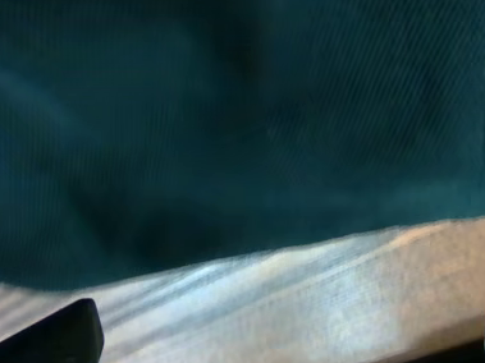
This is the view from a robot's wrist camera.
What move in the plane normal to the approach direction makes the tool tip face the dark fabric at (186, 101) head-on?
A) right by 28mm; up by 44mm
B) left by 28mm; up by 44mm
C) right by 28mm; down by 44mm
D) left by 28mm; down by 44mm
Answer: B)
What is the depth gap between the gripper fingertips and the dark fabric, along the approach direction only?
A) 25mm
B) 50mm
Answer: A)
